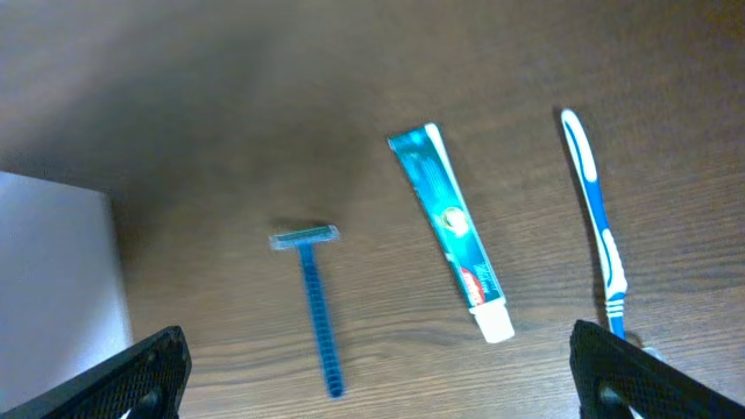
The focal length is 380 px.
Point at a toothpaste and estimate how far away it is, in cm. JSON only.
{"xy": [417, 146], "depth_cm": 26.0}
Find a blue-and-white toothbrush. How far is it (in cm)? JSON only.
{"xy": [614, 279], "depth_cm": 22.2}
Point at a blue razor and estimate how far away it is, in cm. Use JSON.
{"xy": [300, 239], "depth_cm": 27.5}
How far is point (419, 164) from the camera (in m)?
0.255
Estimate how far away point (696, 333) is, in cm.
21.8
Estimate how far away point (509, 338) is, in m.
0.239
